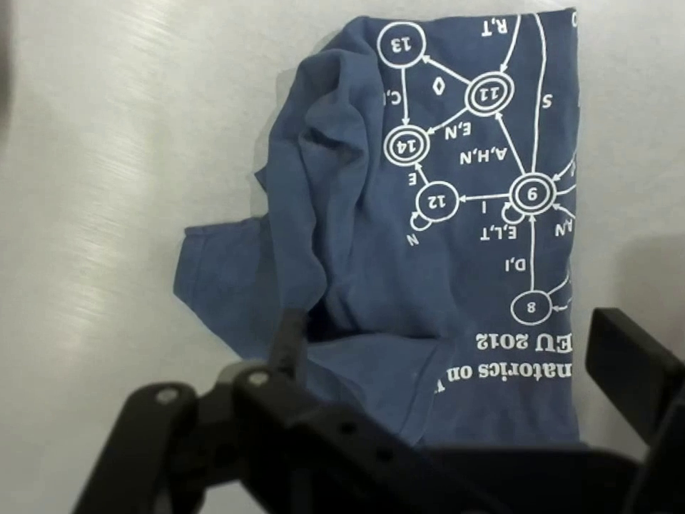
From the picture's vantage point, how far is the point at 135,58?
0.331m

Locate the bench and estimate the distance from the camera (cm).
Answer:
(99, 178), 35.5 cm

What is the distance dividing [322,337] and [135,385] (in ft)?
0.580

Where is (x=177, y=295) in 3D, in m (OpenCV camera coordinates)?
(-0.114, 0.026, 0.360)

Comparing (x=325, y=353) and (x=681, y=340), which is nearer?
(x=325, y=353)

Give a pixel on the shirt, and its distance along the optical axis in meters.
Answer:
[413,285], 0.339 meters

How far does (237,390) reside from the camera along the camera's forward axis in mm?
112

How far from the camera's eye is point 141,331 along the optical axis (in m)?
0.393

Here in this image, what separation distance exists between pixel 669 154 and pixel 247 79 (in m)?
0.290

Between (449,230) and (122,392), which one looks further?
(122,392)

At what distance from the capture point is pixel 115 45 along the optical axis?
1.077 ft

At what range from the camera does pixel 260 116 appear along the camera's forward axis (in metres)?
0.344

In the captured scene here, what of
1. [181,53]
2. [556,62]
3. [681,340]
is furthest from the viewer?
[681,340]

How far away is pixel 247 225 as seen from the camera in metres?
0.361

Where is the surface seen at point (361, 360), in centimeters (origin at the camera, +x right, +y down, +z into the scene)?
(1.1, 6.2, 31.5)

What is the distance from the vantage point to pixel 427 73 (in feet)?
0.996

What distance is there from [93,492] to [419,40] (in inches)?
10.99

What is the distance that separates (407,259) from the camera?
1.110 ft

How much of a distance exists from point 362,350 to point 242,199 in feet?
0.439
